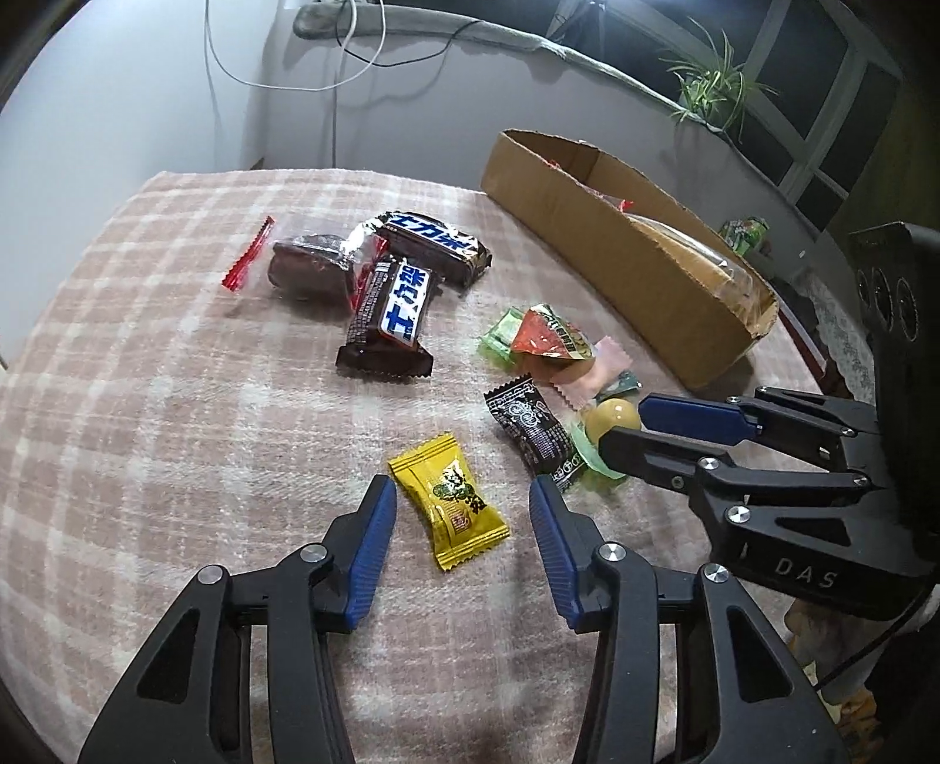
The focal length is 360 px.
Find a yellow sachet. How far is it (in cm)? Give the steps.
Location: (435, 476)
Edges: (420, 445), (477, 554)
Size in the image = √((477 − 420)² + (554 − 445)²) = 123 px
Real size ≈ 4.5 cm
Depth = focal length × real size / size in the image = 360 × 4.5 / 123 = 13.2 cm
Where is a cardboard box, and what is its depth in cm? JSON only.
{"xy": [657, 285], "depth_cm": 19.3}
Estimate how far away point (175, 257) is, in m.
0.160
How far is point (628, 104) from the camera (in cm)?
48.3
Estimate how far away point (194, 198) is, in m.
0.196
